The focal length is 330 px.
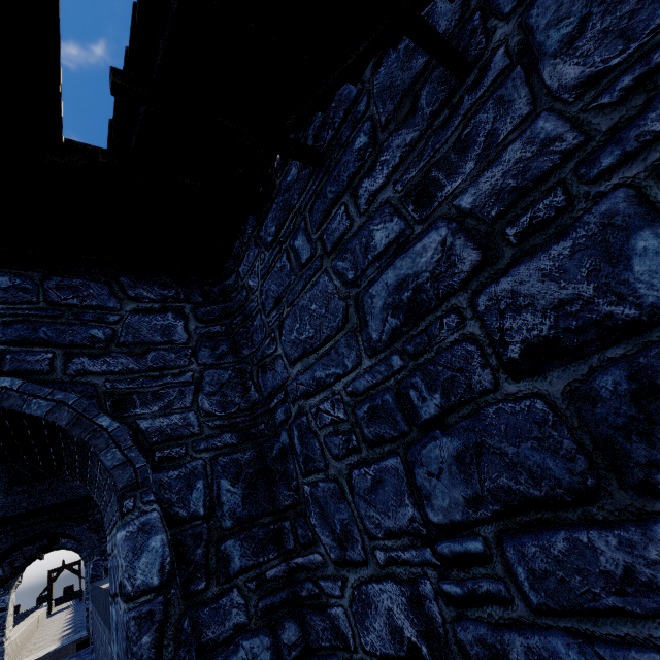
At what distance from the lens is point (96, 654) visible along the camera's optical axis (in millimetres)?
8336

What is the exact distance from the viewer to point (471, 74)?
6.64ft

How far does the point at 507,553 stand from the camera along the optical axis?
6.20ft

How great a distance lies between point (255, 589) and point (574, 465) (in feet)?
11.1

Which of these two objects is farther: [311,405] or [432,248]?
[311,405]

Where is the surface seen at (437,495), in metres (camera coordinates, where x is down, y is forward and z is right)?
(1.13, 2.25, 0.74)

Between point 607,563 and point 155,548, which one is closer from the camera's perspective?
point 607,563

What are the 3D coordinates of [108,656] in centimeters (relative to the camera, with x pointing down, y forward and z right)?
(495, 500, -335)

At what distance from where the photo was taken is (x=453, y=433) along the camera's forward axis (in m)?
2.15

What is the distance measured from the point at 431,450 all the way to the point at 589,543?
0.91m

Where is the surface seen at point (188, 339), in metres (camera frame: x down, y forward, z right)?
(0.13, 4.50, -1.93)

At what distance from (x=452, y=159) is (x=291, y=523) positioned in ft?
12.6

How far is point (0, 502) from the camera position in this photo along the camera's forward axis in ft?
34.7

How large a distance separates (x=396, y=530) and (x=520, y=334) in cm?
177

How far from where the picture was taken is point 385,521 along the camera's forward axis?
2.64 meters

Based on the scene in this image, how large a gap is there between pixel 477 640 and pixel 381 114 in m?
3.71

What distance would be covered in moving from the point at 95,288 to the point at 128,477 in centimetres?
241

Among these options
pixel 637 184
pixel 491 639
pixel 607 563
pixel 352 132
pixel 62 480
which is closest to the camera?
pixel 637 184

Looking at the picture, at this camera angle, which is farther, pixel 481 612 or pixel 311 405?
pixel 311 405

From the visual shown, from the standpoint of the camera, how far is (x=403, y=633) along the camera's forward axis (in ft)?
8.20

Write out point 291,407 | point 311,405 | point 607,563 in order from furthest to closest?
point 291,407 → point 311,405 → point 607,563

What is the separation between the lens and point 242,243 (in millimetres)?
4766

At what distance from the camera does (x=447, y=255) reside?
2.17 m
